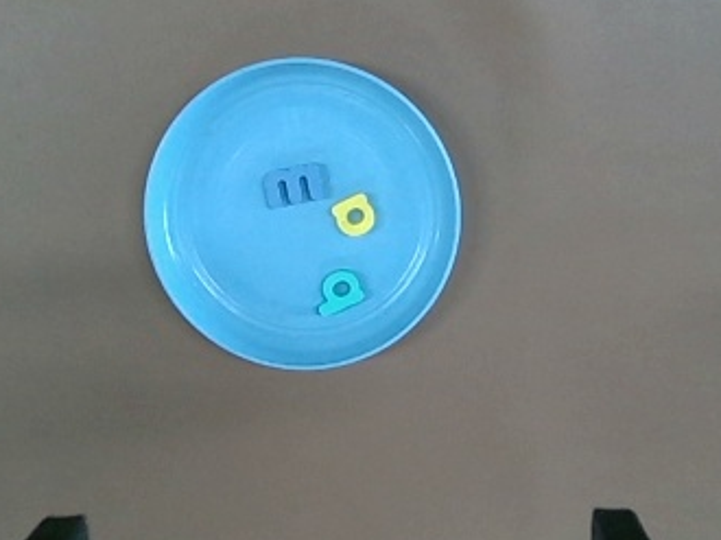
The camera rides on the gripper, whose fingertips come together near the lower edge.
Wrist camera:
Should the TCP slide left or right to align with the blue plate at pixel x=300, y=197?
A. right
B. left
B.
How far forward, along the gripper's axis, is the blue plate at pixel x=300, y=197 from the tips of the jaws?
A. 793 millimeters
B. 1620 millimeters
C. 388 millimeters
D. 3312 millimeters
C.
